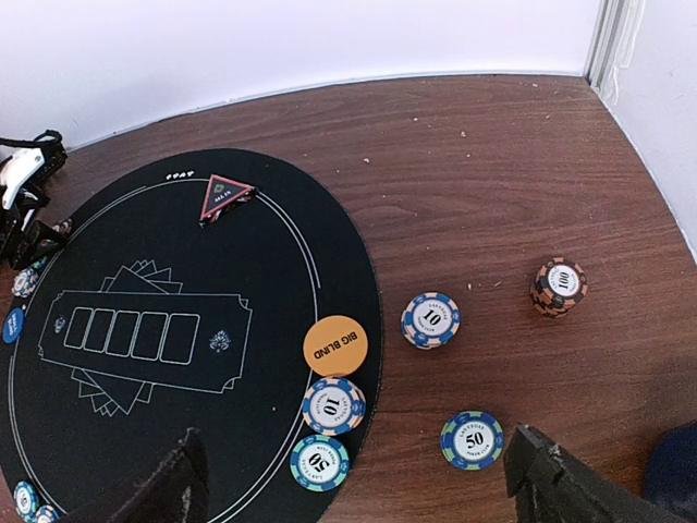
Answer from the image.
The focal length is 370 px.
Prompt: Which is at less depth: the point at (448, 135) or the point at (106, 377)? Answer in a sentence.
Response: In the comparison between the point at (448, 135) and the point at (106, 377), the closer to the camera is the point at (106, 377).

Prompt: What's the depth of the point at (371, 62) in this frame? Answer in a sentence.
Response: Looking through the camera, the point at (371, 62) is about 460 mm away.

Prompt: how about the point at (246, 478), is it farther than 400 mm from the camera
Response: No.

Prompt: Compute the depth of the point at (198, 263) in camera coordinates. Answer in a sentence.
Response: The camera sees the point at (198, 263) at a depth of 332 mm.

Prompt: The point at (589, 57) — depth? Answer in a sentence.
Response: The distance from the camera to the point at (589, 57) is 422 mm.

